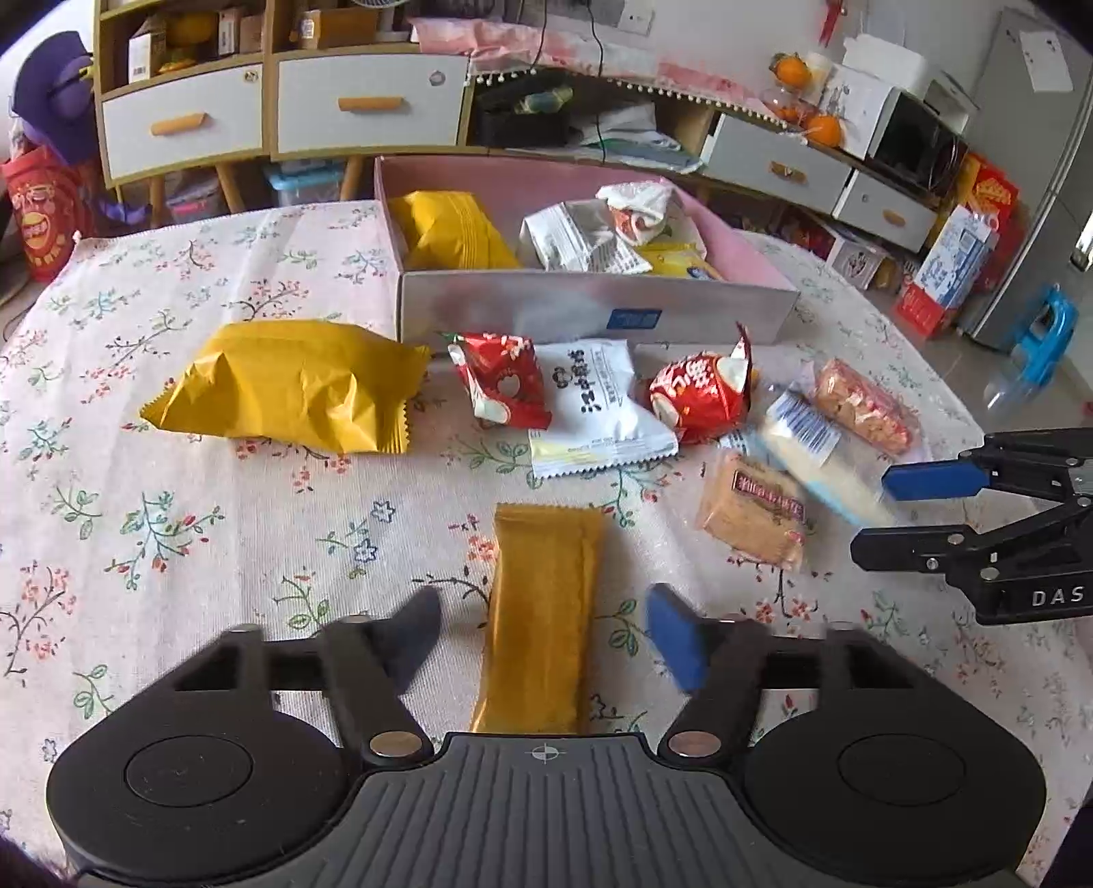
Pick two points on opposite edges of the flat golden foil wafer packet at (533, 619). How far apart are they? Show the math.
True size ≈ 3.3 cm
Opposite edges: (488, 615), (592, 626)
Size in pixels = √((592 − 488)² + (626 − 615)²) = 105 px
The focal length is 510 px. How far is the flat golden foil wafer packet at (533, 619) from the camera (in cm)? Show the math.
Distance from the camera = focal length × true size ÷ size in pixels = 510 × 3.3 ÷ 105 = 16.0 cm
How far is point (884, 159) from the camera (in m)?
1.002
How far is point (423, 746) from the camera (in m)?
0.060
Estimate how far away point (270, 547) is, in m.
0.169
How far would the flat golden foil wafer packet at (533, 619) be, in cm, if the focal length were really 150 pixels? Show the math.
Distance from the camera = focal length × true size ÷ size in pixels = 150 × 3.3 ÷ 105 = 4.7 cm
